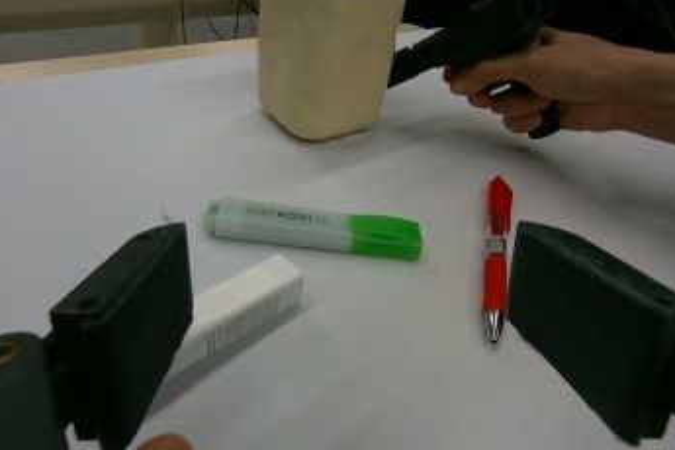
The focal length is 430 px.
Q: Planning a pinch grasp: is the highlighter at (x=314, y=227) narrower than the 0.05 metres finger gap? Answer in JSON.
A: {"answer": true}
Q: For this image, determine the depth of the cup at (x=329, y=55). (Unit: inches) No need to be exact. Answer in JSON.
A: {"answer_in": 11}
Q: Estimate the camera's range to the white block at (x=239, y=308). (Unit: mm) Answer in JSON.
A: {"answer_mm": 180}
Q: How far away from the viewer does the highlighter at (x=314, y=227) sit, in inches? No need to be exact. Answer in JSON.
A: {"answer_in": 9}
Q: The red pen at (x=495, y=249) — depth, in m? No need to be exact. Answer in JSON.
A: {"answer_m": 0.24}
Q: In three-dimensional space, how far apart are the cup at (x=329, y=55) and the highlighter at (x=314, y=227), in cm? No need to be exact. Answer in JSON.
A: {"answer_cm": 12}
